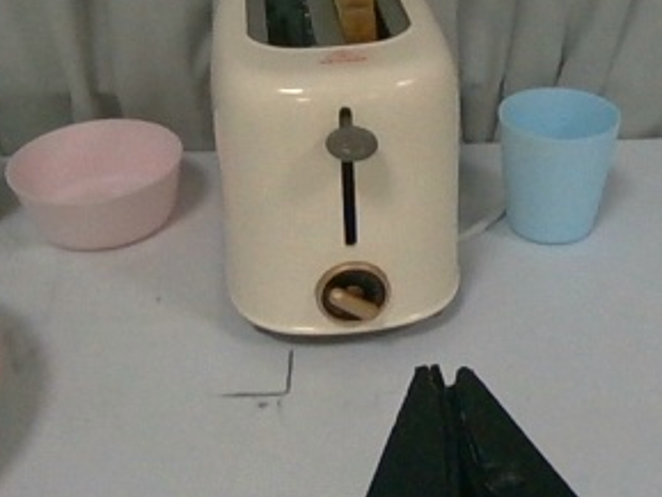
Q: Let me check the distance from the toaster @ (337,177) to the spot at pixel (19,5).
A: Approx. 32.3 cm.
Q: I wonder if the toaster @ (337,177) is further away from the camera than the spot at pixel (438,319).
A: No.
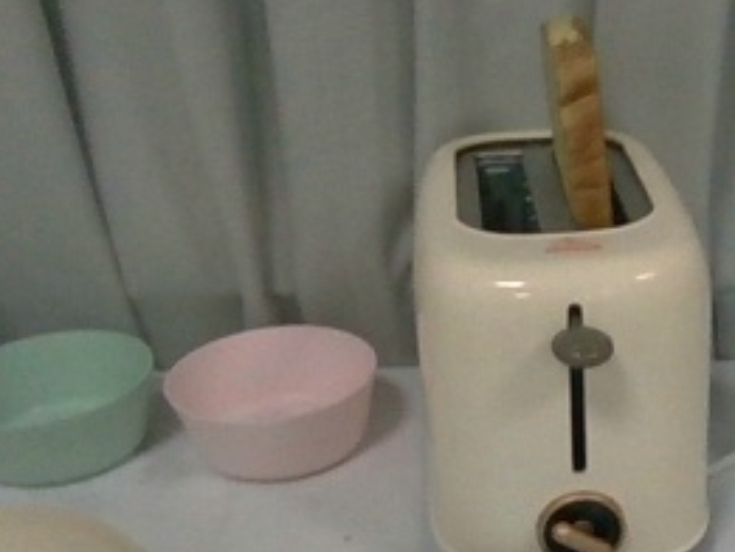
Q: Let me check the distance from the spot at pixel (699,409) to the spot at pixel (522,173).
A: Approx. 17.1 cm.
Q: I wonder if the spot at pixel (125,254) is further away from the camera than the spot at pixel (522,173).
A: Yes.
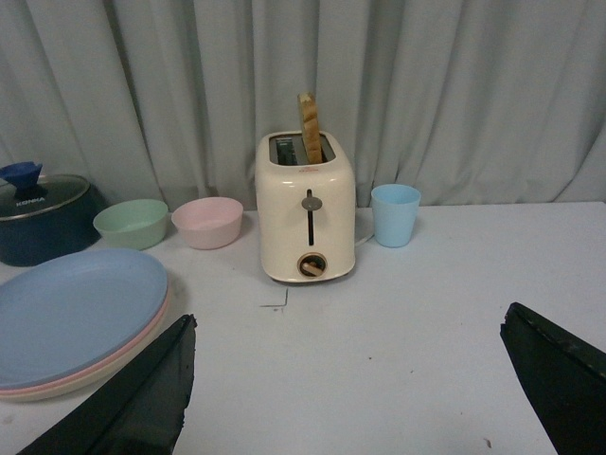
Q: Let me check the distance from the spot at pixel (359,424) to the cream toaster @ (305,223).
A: Approx. 23.0 cm.
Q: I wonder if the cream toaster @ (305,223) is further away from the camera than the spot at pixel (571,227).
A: No.
